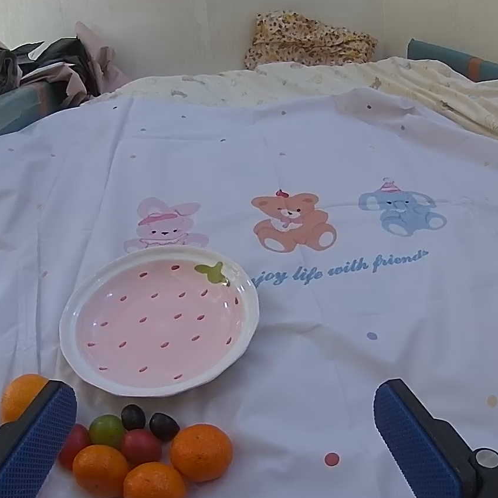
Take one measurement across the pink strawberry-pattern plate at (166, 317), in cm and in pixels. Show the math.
Physical size ≈ 19.5 cm
Edges: (64, 353), (255, 290)
Size in pixels = √((255 − 64)² + (353 − 290)²) = 201 px
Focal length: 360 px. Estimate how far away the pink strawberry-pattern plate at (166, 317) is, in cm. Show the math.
Depth = focal length × physical size ÷ size in pixels = 360 × 19.5 ÷ 201 = 34.9 cm
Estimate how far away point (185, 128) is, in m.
0.723
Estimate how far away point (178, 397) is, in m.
0.292
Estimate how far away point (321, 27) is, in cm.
132.8
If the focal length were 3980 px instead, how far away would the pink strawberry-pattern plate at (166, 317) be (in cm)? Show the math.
Depth = focal length × physical size ÷ size in pixels = 3980 × 19.5 ÷ 201 = 386.1 cm
